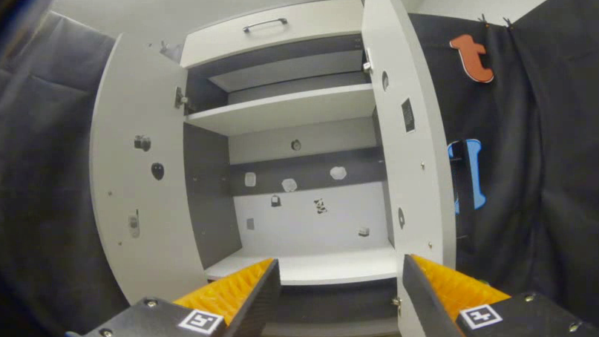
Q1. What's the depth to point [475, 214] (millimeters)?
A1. 739 mm

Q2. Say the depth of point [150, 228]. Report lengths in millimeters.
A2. 369 mm

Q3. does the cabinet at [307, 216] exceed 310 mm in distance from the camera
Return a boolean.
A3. true

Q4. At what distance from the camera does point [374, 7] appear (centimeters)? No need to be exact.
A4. 29 cm

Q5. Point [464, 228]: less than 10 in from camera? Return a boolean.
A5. false

